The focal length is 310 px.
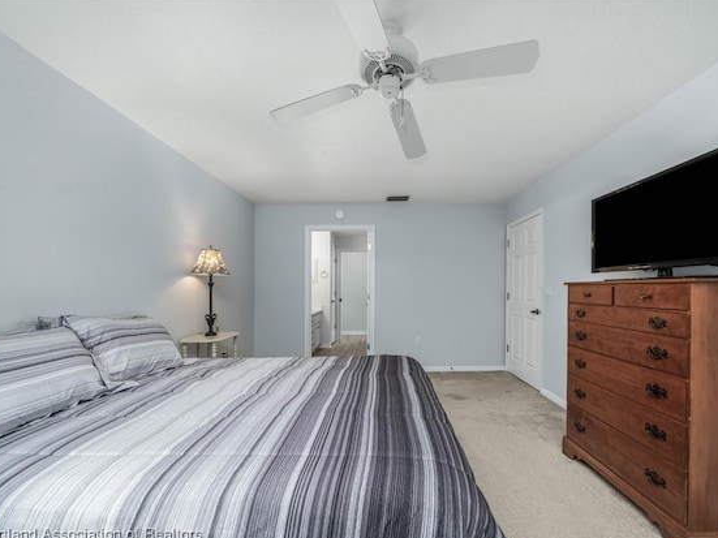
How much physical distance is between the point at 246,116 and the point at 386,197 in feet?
7.34

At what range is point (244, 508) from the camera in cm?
78

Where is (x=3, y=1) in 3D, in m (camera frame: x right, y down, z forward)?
(-1.47, -1.11, 1.41)

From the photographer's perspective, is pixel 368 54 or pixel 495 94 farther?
pixel 495 94

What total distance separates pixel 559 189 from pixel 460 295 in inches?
75.0

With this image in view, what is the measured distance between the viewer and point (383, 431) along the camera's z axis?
1.07 metres

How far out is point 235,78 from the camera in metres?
1.80

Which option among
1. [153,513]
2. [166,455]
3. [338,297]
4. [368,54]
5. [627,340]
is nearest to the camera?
[153,513]

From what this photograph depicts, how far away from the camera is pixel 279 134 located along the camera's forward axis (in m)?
2.44

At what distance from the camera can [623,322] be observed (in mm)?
1557

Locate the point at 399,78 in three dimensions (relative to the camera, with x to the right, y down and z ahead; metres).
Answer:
(0.19, -0.85, 1.36)

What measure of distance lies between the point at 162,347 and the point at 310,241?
2.75m

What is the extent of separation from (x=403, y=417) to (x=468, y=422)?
175 centimetres

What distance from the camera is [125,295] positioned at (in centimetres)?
229

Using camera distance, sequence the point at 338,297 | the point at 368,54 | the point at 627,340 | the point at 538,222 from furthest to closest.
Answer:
the point at 338,297, the point at 538,222, the point at 627,340, the point at 368,54

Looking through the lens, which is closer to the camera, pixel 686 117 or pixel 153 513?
pixel 153 513

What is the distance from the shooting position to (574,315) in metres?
1.96

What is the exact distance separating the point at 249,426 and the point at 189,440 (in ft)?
0.61

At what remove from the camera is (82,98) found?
6.48ft

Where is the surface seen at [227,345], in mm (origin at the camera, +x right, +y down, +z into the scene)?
(-1457, 869, 3568)

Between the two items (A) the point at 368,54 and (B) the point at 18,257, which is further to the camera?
(B) the point at 18,257

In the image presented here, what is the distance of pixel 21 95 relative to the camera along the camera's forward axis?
168cm

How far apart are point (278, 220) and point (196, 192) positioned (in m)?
1.50
